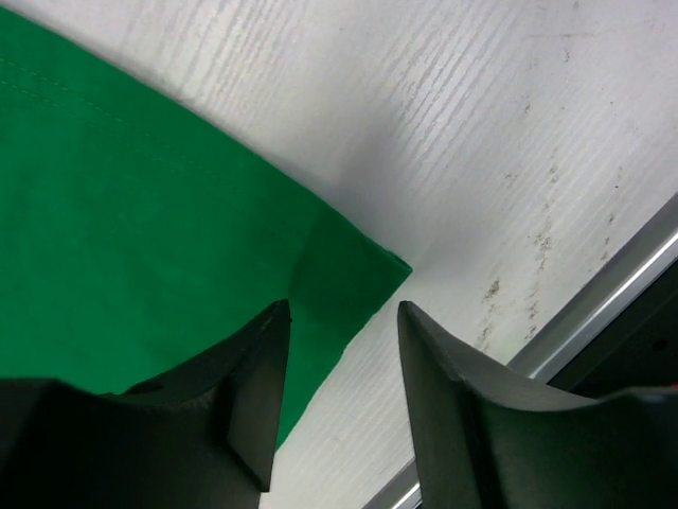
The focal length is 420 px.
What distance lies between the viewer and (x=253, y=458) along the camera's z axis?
0.094 metres

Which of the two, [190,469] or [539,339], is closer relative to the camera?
[190,469]

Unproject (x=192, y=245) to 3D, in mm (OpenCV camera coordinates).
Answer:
(-55, -6, 147)

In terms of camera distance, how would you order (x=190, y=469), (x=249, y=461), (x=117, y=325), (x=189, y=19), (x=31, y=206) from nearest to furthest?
1. (x=190, y=469)
2. (x=249, y=461)
3. (x=189, y=19)
4. (x=31, y=206)
5. (x=117, y=325)

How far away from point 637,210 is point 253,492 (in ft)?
0.511

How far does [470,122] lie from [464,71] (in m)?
0.015

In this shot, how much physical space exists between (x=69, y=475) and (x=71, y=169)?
124mm

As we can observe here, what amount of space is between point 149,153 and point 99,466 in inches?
4.39

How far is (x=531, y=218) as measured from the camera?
14.9cm

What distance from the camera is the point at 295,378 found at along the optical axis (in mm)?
174

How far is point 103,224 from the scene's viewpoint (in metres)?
0.142

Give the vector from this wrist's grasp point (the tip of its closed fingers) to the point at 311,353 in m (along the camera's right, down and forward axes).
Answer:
(-0.013, 0.020, 0.020)

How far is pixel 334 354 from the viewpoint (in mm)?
170

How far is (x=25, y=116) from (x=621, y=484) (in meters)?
0.164

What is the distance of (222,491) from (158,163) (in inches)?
4.00

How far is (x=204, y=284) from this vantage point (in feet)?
0.506

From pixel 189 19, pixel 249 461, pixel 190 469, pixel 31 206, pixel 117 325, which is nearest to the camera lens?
pixel 190 469

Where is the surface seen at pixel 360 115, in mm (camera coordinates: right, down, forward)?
(4, -46, 130)

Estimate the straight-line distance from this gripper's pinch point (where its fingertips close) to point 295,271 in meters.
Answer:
0.023

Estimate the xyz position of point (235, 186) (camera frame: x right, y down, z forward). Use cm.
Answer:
(-3.7, -2.5, 13.8)

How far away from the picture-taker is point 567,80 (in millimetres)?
128

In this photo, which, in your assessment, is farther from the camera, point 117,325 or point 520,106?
point 117,325

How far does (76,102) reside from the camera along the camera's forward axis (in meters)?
0.124

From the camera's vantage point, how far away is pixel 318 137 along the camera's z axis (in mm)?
133

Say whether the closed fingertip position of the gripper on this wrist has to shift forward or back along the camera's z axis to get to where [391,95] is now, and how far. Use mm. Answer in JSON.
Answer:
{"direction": "back", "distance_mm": 21}

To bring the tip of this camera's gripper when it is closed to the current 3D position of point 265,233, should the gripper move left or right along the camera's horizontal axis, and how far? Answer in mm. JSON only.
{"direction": "left", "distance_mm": 27}
